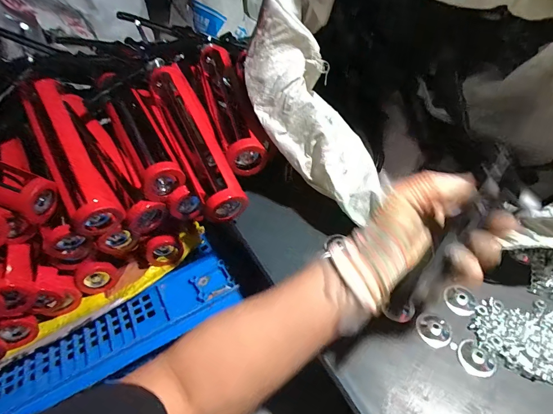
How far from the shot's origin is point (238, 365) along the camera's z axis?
280 millimetres

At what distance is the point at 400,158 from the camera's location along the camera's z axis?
471 mm

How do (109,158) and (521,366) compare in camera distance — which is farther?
(109,158)

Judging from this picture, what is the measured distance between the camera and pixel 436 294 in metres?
0.369

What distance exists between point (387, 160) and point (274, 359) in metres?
0.309

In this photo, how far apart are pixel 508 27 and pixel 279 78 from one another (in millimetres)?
274

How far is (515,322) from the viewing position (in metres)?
0.341

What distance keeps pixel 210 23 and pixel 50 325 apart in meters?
1.141

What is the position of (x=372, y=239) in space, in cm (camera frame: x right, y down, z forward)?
(7.7, 2.6, 27.6)

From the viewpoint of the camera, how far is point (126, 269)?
53.0cm

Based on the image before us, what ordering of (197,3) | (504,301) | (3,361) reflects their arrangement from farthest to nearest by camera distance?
1. (197,3)
2. (3,361)
3. (504,301)

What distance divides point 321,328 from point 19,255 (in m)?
0.428

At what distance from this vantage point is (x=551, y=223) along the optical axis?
0.315 m

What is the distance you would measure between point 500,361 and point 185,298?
37.2 centimetres

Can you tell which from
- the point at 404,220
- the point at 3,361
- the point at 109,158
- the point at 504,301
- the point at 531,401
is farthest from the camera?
the point at 109,158

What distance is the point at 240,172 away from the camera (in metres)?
0.439

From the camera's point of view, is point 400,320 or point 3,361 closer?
point 400,320

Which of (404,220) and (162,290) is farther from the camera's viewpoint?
(162,290)

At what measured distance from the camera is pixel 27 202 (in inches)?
16.38

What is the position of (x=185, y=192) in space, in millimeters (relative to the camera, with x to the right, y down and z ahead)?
(-118, -19, 441)

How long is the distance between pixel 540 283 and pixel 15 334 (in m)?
0.645

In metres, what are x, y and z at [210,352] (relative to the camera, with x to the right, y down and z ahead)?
(-0.056, 0.122, 0.286)

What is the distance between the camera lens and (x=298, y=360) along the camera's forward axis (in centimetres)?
28.7
